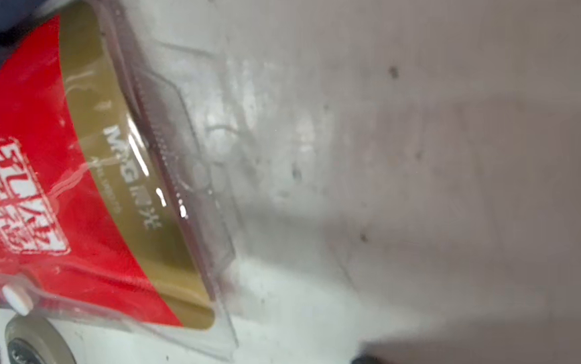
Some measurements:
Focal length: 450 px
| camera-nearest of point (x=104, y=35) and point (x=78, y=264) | Point (x=104, y=35) |
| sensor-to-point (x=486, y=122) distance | 2.9 inches |
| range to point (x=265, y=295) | 4.3 inches |
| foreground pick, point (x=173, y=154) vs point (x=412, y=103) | Point (x=412, y=103) |
